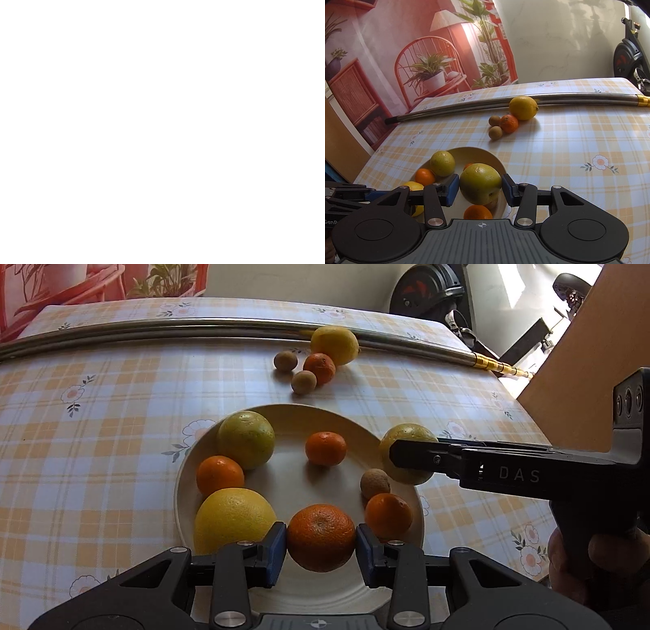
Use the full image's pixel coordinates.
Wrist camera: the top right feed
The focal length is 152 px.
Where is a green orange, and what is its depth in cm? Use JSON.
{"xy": [480, 184], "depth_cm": 13.0}
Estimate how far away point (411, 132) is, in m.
0.477
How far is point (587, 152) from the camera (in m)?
0.211
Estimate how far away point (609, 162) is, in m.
0.178
